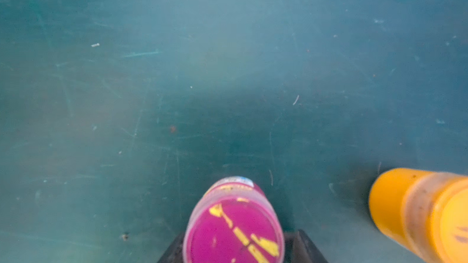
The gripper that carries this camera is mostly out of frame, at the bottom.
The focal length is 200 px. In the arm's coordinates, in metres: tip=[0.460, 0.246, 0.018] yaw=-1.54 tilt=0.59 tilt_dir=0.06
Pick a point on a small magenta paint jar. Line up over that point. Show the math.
Small magenta paint jar: at (234, 239)
Spot straight below the gripper: (238, 245)
Offset right in the picture: about -0.001 m
Offset up in the picture: about 0.017 m
Picture right, in the arm's axes = (cos(yaw), sin(yaw)) = (cos(-1.54), sin(-1.54)) = (0.031, -1.000)
Picture up, in the arm's axes = (-sin(yaw), cos(yaw)) = (1.000, 0.031)
Move = offset right * picture right + offset up * picture up = -0.001 * (0.031, -1.000) + 0.017 * (1.000, 0.031) = (0.017, 0.002) m
New position = tip + move = (0.460, 0.246) + (0.017, 0.002) = (0.477, 0.248) m
Distance to move = sqrt(0.017^2 + 0.002^2) = 0.017 m
Already lined up (within 0.02 m)? 0.017 < 0.02, so yes
